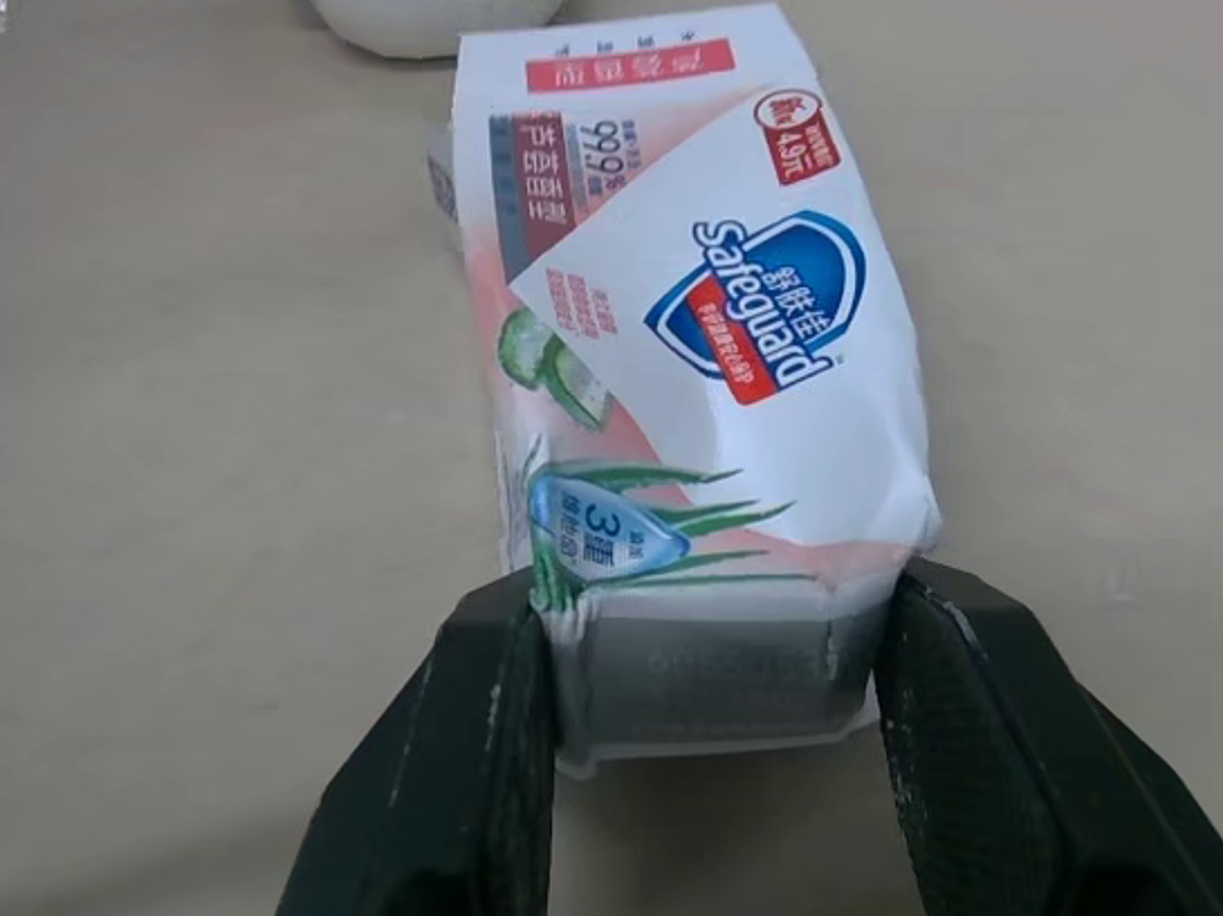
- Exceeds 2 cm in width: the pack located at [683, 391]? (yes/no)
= Yes
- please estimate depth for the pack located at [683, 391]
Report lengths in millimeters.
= 97
